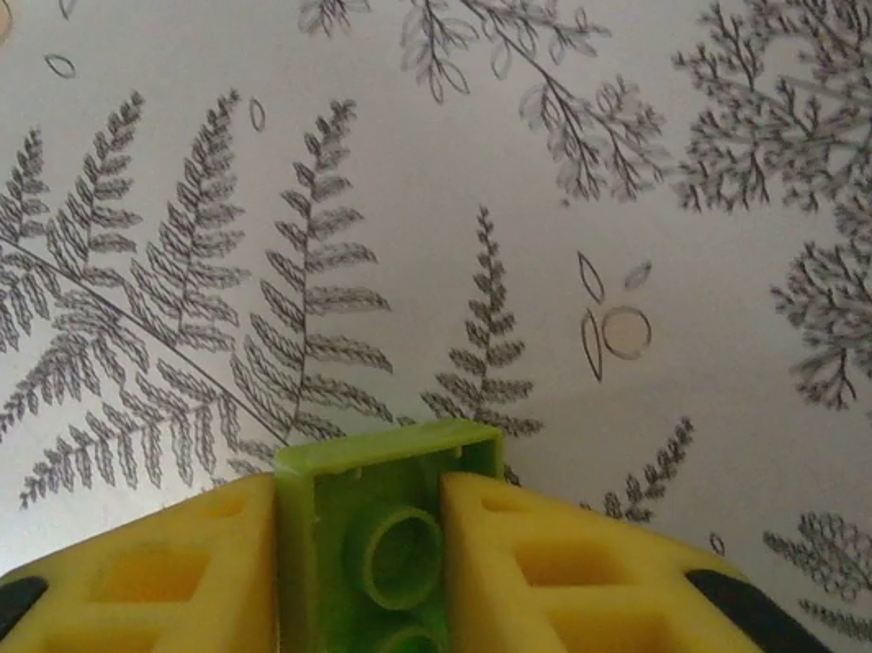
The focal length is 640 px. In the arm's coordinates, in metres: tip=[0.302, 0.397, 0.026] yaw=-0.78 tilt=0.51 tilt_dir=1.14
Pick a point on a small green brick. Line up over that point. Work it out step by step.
Small green brick: pixel (359, 499)
Going straight down, the gripper lands at: (363, 504)
Offset right in the picture ≈ 0.001 m
Offset up in the picture ≈ 0.004 m
Picture right, in the arm's axes = (cos(yaw), sin(yaw)) = (cos(-0.78), sin(-0.78)) = (0.711, -0.703)
Picture up, in the arm's axes = (-sin(yaw), cos(yaw)) = (0.703, 0.711)
Move = offset right × picture right + offset up × picture up = 0.001 × (0.711, -0.703) + 0.004 × (0.703, 0.711) = (0.004, 0.002) m
Goal = tip + move = (0.302, 0.397) + (0.004, 0.002) = (0.306, 0.399) m
Distance to move = √(0.004² + 0.002²) = 0.004 m
Lined up before moving (within 0.02 m)? 0.004 < 0.02, so yes
